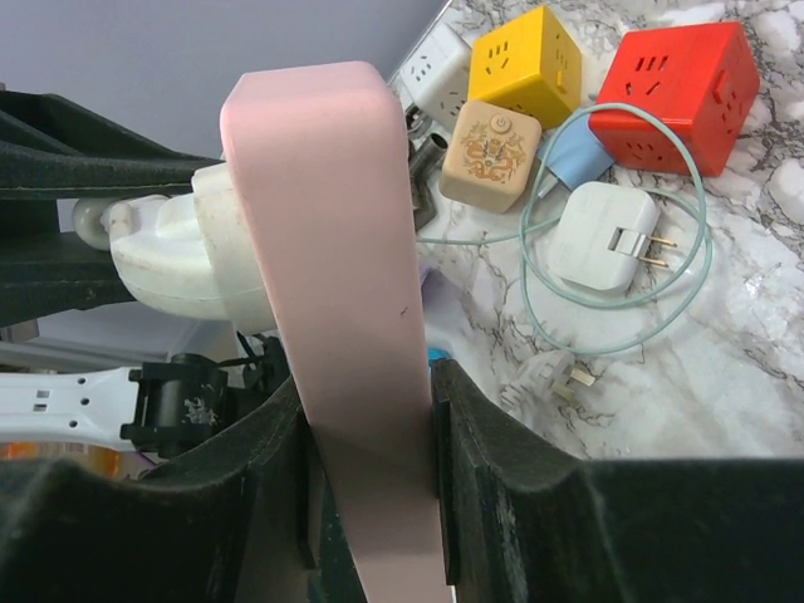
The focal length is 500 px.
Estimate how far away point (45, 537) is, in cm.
3.5
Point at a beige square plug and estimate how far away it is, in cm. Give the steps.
Position in the image: (490, 157)
Edge pixels: (474, 205), (505, 109)
Size in pixels = sqrt((505 - 474)^2 + (205 - 109)^2) = 101 px
Actual size: about 6.8 cm
Distance = focal length * actual size / size in pixels = 500 * 6.8 / 101 = 33.7 cm
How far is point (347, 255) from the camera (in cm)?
8.2
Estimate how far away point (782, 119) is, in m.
0.27
